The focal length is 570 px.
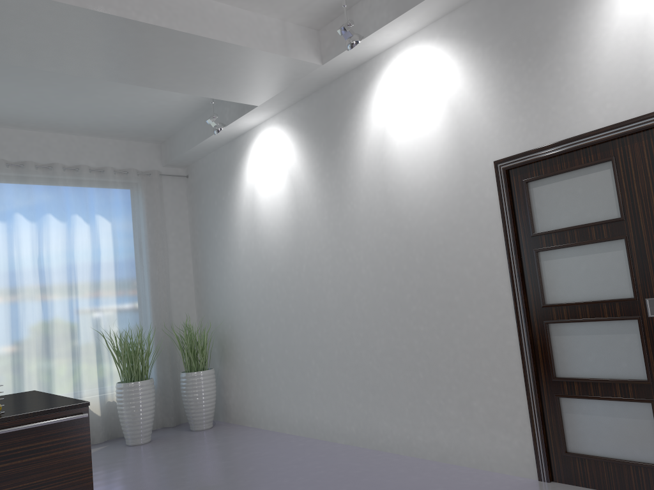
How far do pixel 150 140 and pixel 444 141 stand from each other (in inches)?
169

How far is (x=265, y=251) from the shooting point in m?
5.94

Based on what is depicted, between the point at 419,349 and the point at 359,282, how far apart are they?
0.82 m

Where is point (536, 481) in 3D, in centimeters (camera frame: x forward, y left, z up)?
(354, -131, -148)

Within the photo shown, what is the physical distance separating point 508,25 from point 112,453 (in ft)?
17.0

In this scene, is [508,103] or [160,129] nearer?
[508,103]

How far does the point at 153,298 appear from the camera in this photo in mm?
6842

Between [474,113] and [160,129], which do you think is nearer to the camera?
[474,113]

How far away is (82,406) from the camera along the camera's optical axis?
2.97 meters

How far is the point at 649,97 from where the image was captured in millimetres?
3026

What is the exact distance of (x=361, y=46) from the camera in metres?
4.42

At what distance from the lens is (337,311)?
199 inches

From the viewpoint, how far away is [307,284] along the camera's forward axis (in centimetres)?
538

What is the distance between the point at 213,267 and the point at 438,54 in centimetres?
384

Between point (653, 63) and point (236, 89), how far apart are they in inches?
128

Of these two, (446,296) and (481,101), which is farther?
(446,296)

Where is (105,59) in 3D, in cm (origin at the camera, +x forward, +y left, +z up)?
(419, 164, 137)

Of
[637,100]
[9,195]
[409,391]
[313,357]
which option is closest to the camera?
[637,100]

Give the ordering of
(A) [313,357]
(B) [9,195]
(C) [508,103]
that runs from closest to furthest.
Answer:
(C) [508,103]
(A) [313,357]
(B) [9,195]

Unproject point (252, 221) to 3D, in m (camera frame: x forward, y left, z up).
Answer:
(6.13, 0.81, 0.25)

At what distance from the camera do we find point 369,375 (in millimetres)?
4738

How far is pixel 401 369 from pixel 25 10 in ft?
11.7

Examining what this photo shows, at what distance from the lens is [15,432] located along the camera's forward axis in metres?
2.76
